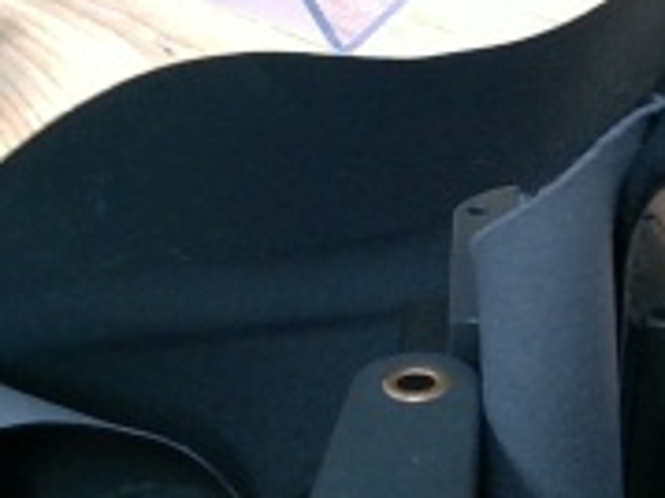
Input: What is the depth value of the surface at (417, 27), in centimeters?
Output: 23.3
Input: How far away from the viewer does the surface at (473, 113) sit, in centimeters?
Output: 19.4
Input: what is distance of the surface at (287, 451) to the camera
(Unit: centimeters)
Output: 16.9
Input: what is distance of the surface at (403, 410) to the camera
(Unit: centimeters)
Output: 7.2
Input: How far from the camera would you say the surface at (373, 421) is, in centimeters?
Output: 7.1
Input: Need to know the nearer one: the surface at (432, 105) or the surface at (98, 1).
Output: surface at (432, 105)
